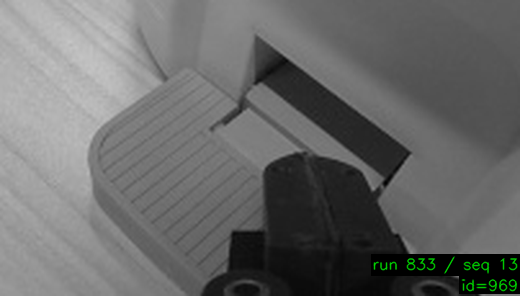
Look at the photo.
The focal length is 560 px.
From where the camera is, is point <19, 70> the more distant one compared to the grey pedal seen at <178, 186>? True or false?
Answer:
true
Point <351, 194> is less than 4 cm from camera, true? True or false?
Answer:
false
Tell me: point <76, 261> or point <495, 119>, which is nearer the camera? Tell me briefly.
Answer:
point <495, 119>
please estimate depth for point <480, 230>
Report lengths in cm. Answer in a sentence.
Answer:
It's 9.7 cm away.
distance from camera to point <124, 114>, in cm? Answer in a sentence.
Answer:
It's about 12.4 cm away.
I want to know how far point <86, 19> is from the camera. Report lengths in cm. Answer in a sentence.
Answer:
The camera is 15.8 cm from point <86, 19>.
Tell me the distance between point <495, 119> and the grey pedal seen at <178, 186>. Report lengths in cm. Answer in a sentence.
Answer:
I get 6.2 cm.
